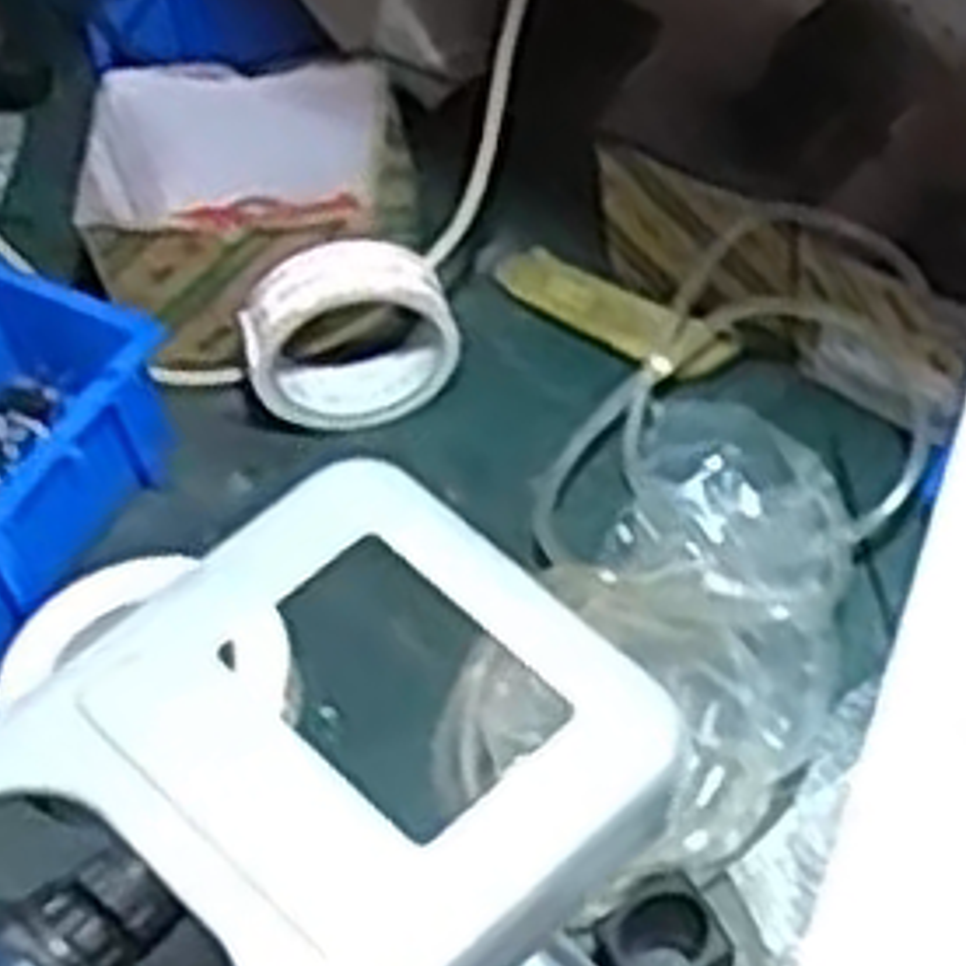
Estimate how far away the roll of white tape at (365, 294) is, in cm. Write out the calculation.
Endpoints: (240, 336), (461, 336)
True span: about 10.2 cm
Apparent span = 461 - 240 = 221 px
Focal length: about 2040 px
Distance from the camera = focal length * true span / apparent span = 2040 * 10.2 / 221 = 94.2 cm
